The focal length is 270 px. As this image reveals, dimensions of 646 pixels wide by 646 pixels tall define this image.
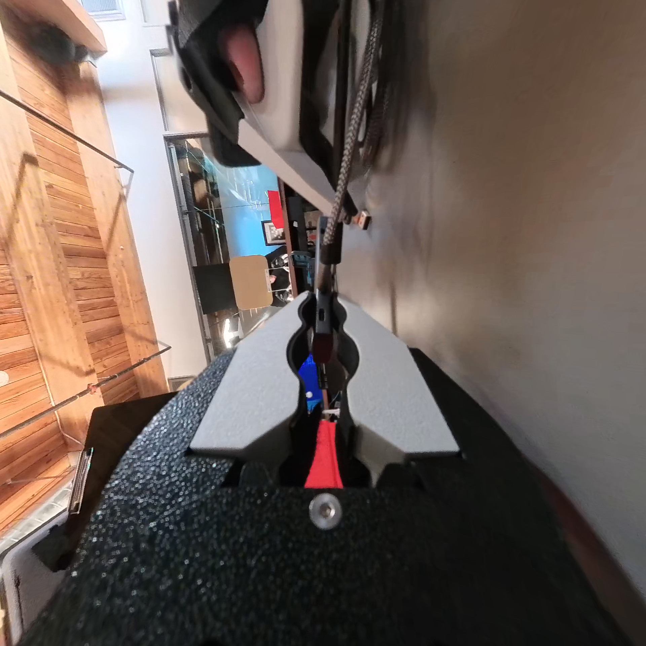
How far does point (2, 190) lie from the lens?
236.8cm

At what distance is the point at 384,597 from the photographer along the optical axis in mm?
40

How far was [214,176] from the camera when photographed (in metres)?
3.743

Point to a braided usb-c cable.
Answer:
(349, 146)

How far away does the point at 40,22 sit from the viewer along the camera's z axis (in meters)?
2.893

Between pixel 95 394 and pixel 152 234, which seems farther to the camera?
pixel 152 234

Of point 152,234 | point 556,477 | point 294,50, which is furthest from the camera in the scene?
point 152,234

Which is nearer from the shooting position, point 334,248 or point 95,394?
point 334,248

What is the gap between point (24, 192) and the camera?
2388mm

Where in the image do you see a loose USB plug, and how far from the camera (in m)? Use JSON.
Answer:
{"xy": [363, 220], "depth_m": 0.226}

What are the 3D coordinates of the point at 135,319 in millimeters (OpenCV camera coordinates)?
(-2649, -55, 3821)

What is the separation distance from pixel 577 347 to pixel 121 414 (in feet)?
2.509

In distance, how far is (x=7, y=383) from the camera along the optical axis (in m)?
2.342

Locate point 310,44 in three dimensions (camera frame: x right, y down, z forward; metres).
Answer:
(-0.006, -0.127, 0.124)

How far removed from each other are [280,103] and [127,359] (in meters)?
4.673

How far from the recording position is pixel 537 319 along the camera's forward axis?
0.068 metres

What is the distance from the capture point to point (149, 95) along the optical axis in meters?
3.468

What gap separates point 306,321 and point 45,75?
5131mm

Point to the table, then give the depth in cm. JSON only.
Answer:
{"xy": [524, 244], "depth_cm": 7.0}

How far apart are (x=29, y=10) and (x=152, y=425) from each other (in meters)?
5.109

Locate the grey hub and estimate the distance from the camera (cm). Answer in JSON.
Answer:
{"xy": [321, 316], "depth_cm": 13.2}

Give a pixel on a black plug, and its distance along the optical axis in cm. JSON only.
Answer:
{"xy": [330, 250], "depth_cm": 12.4}
